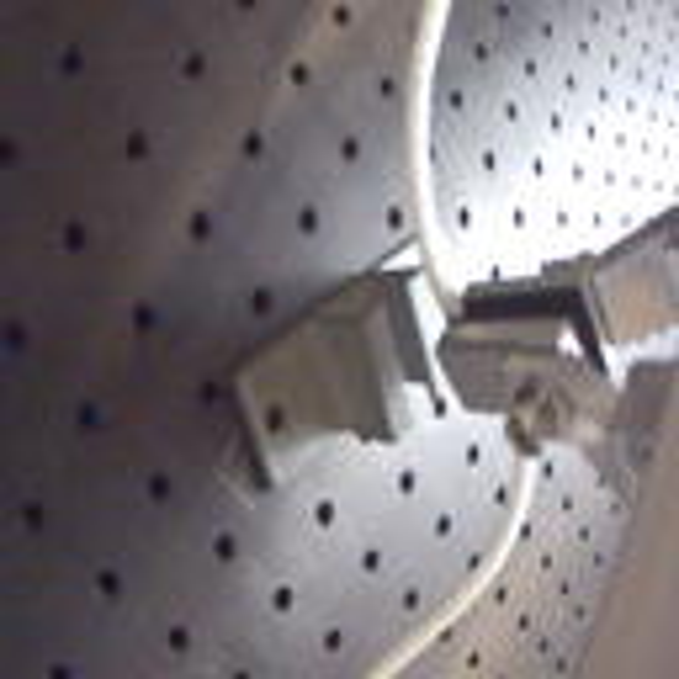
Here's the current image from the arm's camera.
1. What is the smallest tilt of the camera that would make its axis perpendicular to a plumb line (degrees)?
55 degrees
